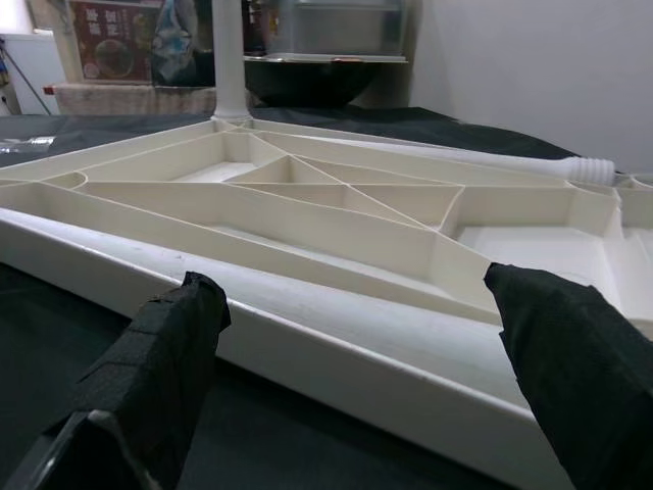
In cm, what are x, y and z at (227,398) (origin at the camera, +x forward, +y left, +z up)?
(16.6, 4.1, -6.2)

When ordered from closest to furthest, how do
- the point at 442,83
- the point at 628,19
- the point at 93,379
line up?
the point at 93,379 < the point at 628,19 < the point at 442,83

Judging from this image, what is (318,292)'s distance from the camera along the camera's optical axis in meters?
0.165

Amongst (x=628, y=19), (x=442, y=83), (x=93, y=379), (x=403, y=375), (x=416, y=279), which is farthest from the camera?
(x=442, y=83)

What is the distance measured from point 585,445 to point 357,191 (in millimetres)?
236

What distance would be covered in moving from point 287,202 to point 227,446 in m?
0.158

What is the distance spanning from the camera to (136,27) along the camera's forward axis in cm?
103.3

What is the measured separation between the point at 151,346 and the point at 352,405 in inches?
3.96

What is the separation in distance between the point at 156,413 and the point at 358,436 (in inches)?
4.09

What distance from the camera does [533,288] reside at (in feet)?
0.280

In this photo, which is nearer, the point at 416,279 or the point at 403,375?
the point at 403,375

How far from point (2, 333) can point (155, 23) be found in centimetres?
107.0

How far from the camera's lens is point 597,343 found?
0.067 meters

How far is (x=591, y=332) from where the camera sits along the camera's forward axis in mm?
68

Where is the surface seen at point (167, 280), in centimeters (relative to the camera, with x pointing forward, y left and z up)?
(16.9, 6.6, -1.5)

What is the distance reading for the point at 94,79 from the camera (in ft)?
3.476

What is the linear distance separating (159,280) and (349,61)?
81.9 cm

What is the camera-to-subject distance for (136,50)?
3.453ft

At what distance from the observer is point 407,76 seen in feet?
3.084

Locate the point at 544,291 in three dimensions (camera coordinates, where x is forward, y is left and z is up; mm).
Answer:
(82, -42, -9)

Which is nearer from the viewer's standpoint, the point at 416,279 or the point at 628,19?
the point at 416,279

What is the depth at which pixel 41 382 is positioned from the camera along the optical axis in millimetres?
176
